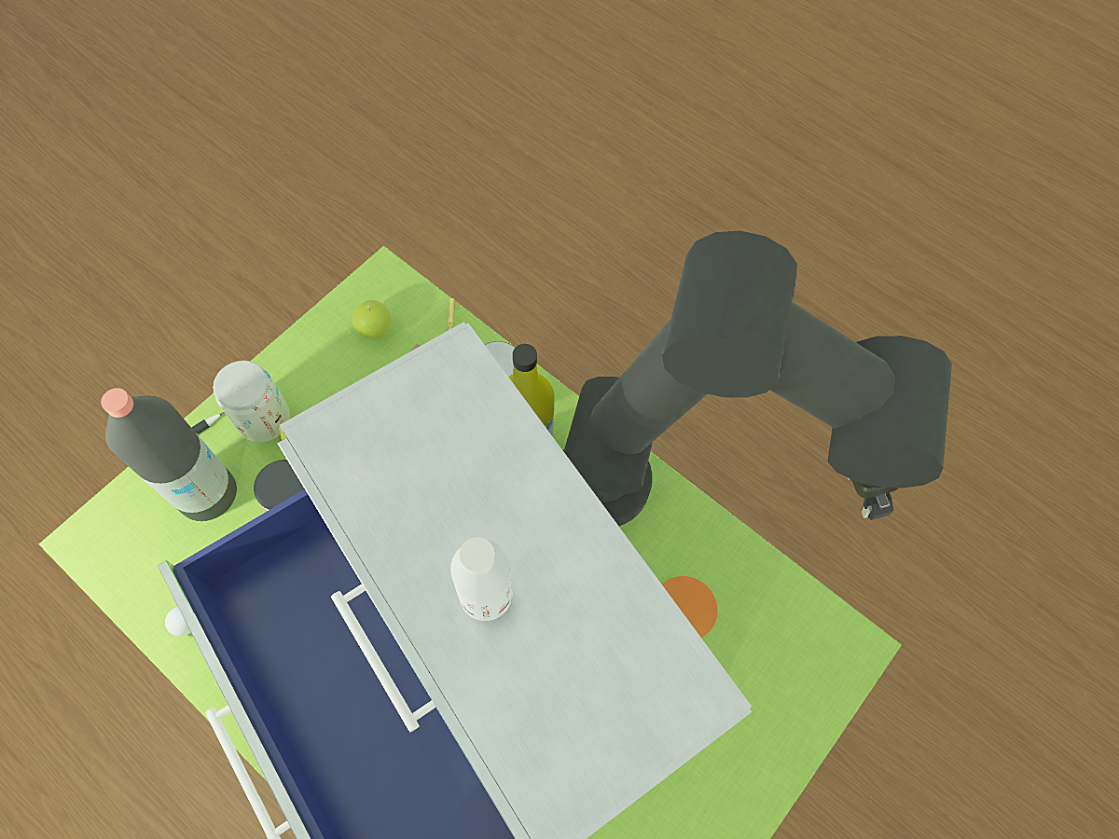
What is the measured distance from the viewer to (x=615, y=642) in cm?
87.0

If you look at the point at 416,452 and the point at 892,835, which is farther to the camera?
the point at 892,835

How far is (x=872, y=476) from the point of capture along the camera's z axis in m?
0.910

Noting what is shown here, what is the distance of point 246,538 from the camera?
107.7 cm

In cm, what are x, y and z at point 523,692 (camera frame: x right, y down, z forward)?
(-3.4, 26.1, 84.9)

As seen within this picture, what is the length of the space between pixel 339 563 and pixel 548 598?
0.364 m

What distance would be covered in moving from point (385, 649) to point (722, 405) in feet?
4.807

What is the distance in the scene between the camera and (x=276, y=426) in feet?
4.299

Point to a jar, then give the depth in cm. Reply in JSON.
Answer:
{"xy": [251, 401], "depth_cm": 122.8}

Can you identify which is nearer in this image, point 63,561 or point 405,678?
point 405,678

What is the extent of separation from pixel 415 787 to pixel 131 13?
2870 mm

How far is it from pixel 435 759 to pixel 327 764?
4.94 inches

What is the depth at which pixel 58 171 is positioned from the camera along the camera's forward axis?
8.654 ft

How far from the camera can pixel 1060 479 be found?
90.30 inches

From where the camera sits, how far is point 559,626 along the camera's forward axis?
87.5cm

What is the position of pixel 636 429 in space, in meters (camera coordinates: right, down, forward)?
(0.089, 0.011, 1.024)

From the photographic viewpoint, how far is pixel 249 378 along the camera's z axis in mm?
1243

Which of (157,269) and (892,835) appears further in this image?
(157,269)
